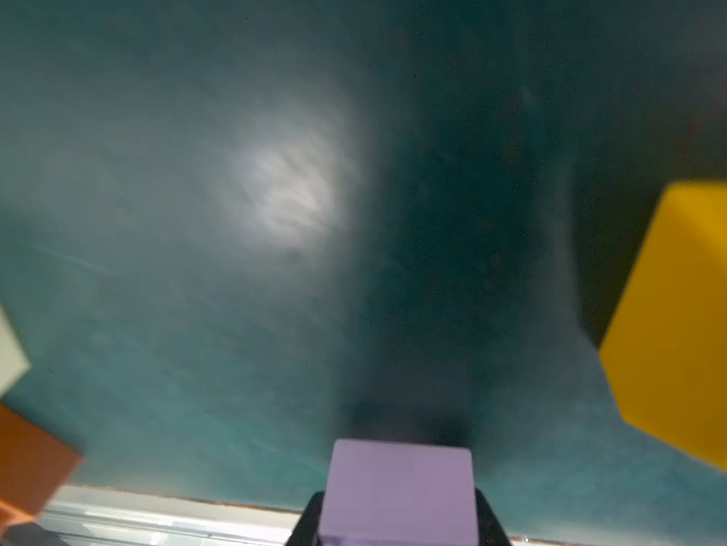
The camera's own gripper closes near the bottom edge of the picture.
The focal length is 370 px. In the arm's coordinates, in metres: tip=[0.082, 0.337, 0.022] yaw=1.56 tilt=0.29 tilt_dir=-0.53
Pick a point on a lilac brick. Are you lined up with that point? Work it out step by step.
Lilac brick: pixel (398, 488)
Where the gripper would land: (387, 516)
Error right in the image ≈ 0.002 m
Error up in the image ≈ 0.021 m
Image right, in the arm's axes = (cos(yaw), sin(yaw)) = (cos(1.56), sin(1.56)) = (0.011, 1.000)
Image up, in the arm's axes = (-sin(yaw), cos(yaw)) = (-1.000, 0.011)
Move = error right · image right + error up · image up = 0.002 · (0.011, 1.000) + 0.021 · (-1.000, 0.011) = (-0.021, 0.002) m
New position = tip + move = (0.082, 0.337) + (-0.021, 0.002) = (0.061, 0.339) m
Length of the move = √((-0.021)² + 0.002²) = 0.021 m
Lined up (within 0.02 m)? 0.021 ≥ 0.02, so no
